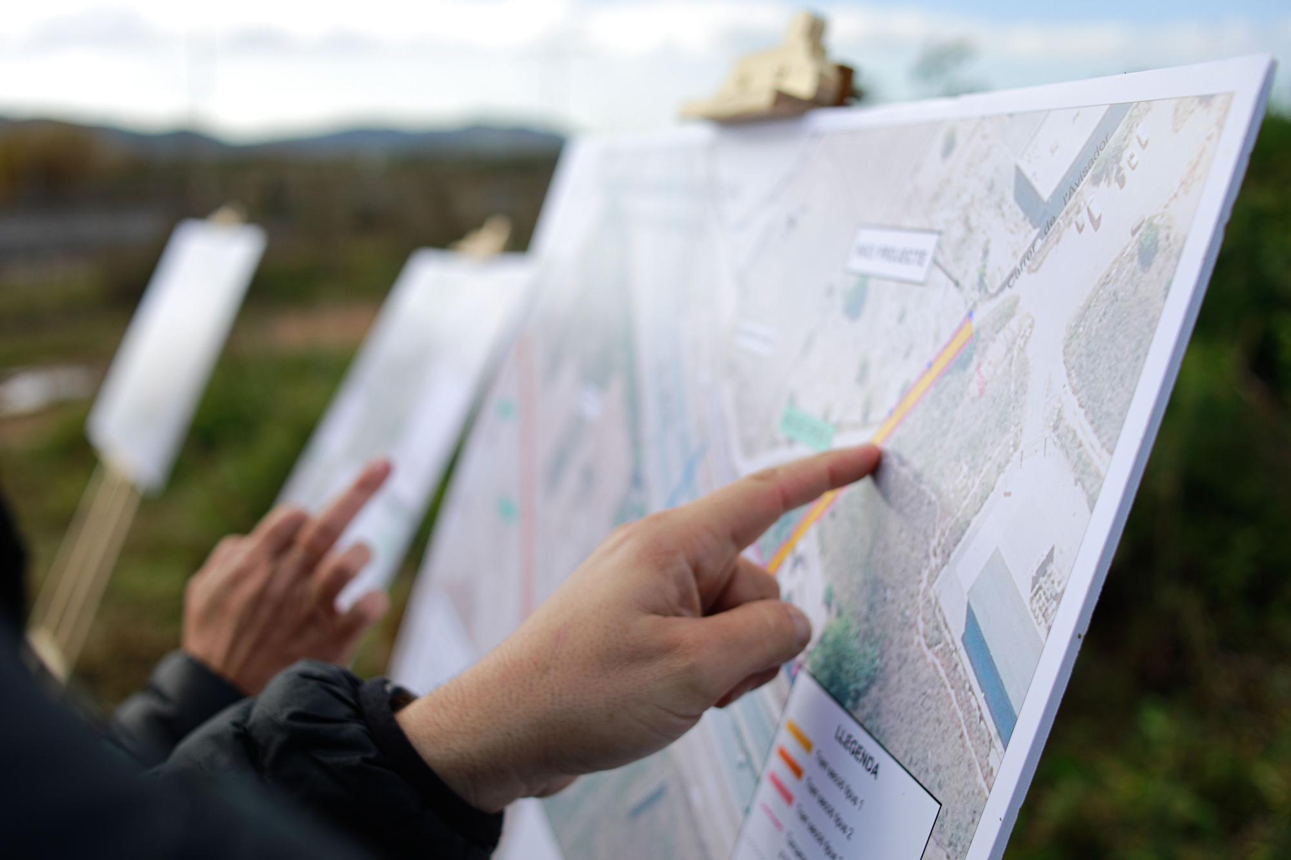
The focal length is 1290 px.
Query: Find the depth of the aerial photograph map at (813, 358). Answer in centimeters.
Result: 78
